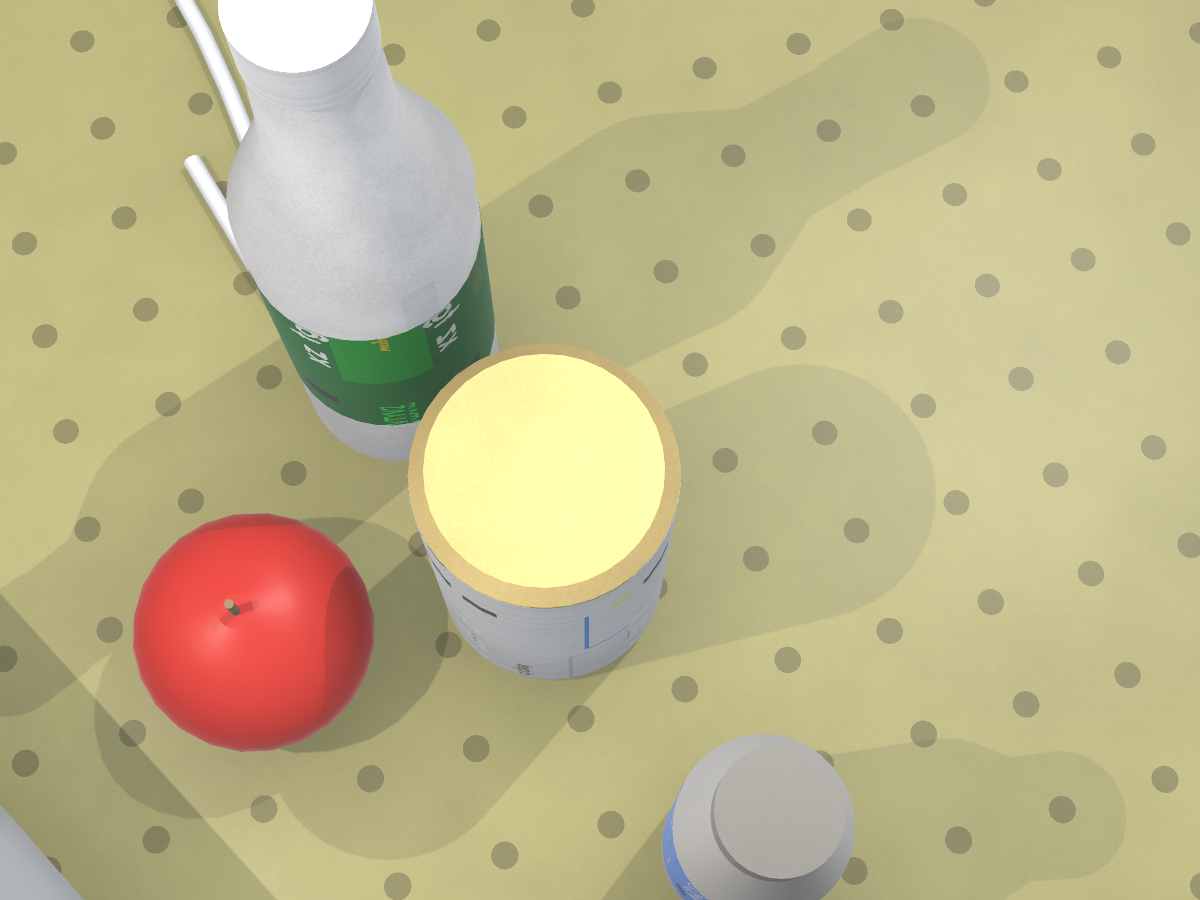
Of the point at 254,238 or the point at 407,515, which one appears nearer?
the point at 254,238

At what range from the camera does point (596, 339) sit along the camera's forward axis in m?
0.60

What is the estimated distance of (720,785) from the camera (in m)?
0.44

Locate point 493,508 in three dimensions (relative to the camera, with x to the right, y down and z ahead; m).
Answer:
(-0.025, 0.014, 0.459)

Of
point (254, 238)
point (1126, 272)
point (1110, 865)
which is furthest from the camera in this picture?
point (1126, 272)

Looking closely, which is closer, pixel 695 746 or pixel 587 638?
pixel 587 638

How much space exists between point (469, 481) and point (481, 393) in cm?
2.2

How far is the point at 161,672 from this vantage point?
0.52 metres

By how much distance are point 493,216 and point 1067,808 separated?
25.1 cm

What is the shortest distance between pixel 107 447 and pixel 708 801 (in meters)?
0.23

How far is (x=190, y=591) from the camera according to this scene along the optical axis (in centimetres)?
51.7

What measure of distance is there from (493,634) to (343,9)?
0.19 m

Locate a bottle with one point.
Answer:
[355,219]

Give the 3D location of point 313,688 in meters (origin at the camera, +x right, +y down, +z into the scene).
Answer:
(-0.077, 0.064, 0.520)

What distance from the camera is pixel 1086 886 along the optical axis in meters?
0.56

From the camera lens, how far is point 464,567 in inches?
17.98

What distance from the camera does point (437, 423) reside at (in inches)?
18.30

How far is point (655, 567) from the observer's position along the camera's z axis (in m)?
0.48
